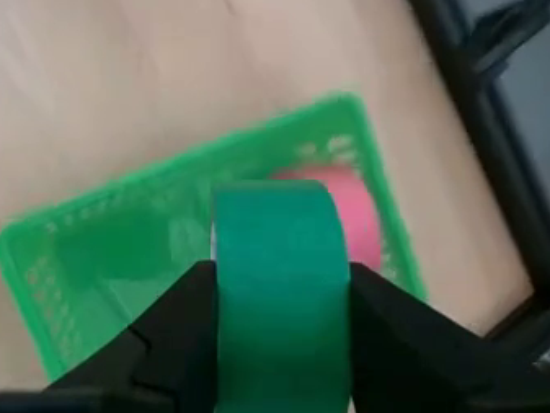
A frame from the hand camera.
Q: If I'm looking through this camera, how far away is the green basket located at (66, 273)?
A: I'd say 22.9 centimetres.
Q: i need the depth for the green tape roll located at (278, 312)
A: Approximately 9.4 centimetres.
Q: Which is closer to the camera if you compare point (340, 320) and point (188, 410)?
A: It looks like point (188, 410) is nearer.
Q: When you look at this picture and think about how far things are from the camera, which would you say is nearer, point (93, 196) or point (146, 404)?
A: Point (146, 404), by the look of it.
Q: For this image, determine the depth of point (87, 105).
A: Its depth is about 23.2 centimetres.
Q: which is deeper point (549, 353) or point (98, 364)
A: Point (549, 353) lies farther out.
